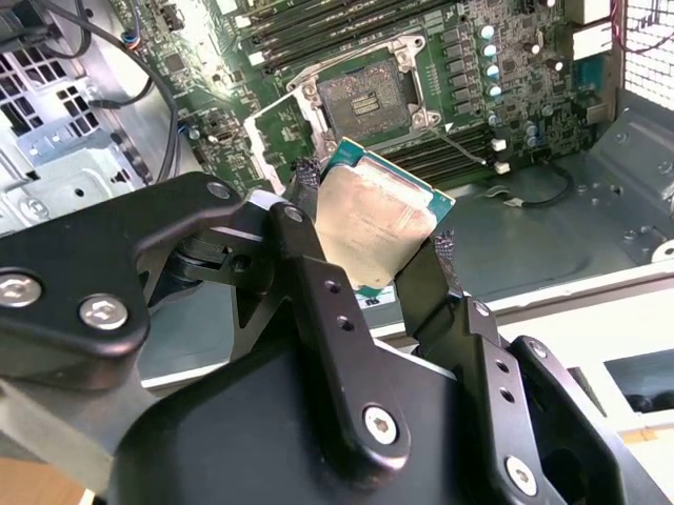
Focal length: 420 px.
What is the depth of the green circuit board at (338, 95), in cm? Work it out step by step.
True span ≈ 30.9 cm
Opposite edges: (174, 95), (595, 95)
Apparent span = 595 − 174 = 421 px
Distance from the camera = focal length × true span ÷ apparent span = 420 × 30.9 ÷ 421 = 30.8 cm
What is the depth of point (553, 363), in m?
0.108
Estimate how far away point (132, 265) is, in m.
0.072
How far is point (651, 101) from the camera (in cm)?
24.4
